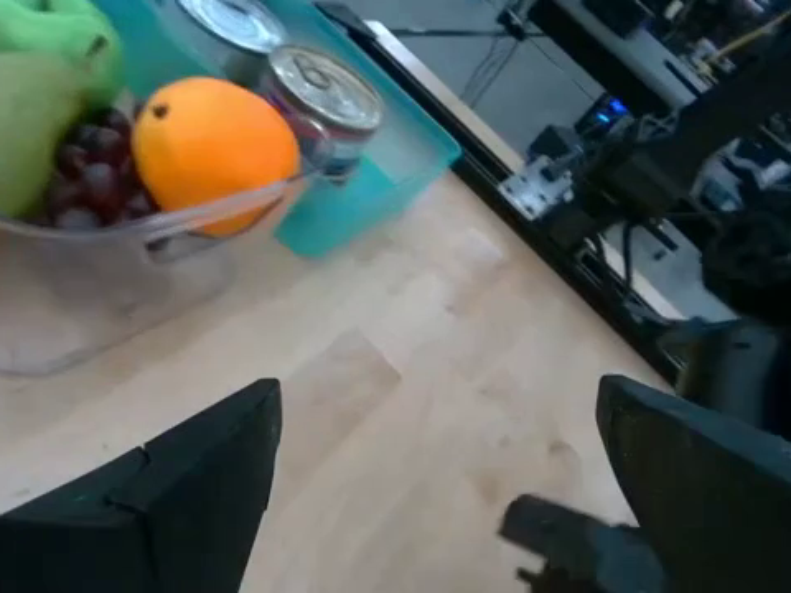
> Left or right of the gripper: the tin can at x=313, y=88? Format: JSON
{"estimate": "left"}
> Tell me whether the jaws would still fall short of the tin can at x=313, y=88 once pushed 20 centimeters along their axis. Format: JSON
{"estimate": true}
